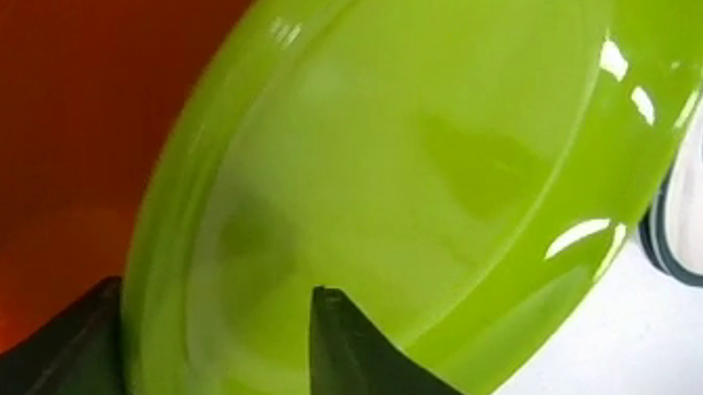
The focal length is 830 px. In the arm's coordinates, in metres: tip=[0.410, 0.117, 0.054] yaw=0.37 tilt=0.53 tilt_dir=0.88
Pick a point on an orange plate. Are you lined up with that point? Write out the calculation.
Orange plate: at (63, 13)
Where the gripper would land: (204, 281)
Gap right in the image: about -0.015 m
Gap up in the image: about 0.049 m
Image right, in the arm's axes = (cos(yaw), sin(yaw)) = (cos(0.37), sin(0.37)) = (0.932, 0.362)
Image up, in the arm's axes = (-sin(yaw), cos(yaw)) = (-0.362, 0.932)
Move = gap right * image right + gap up * image up = -0.015 * (0.932, 0.362) + 0.049 * (-0.362, 0.932) = (-0.032, 0.040) m
Target = tip + move = (0.410, 0.117) + (-0.032, 0.040) = (0.378, 0.157) m
Distance to move = sqrt((-0.032)^2 + 0.040^2) = 0.051 m
Lined up (within 0.02 m)? 0.051 >= 0.02, so no
